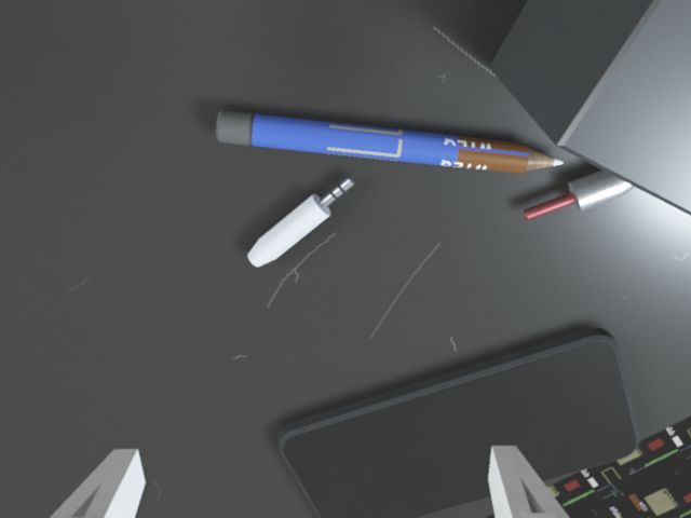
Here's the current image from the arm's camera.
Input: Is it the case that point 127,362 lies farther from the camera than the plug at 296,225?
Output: yes
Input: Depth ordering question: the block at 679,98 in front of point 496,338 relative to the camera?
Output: yes
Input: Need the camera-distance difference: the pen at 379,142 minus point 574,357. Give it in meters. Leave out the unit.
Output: -0.045
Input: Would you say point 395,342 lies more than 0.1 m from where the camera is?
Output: yes
